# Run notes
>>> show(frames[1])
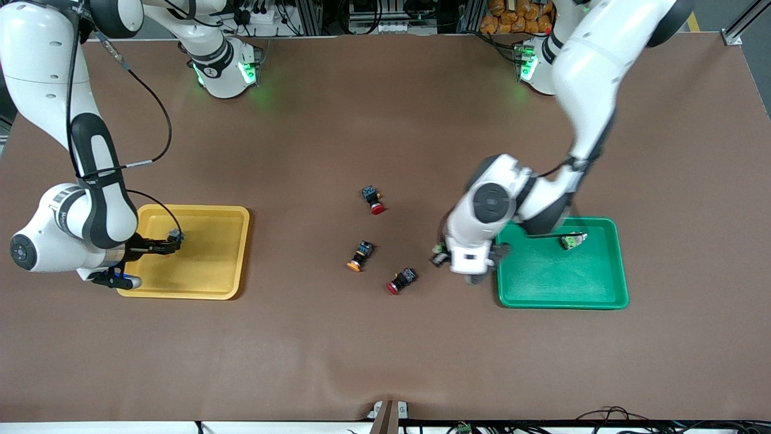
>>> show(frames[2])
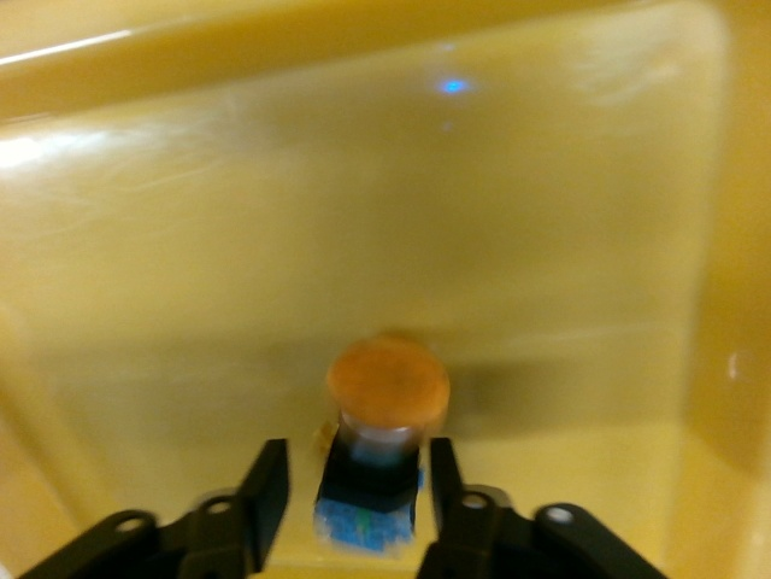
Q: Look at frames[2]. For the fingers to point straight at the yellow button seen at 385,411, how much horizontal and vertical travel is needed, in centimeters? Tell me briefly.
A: About 1.0 centimetres to the right and 2.6 centimetres up.
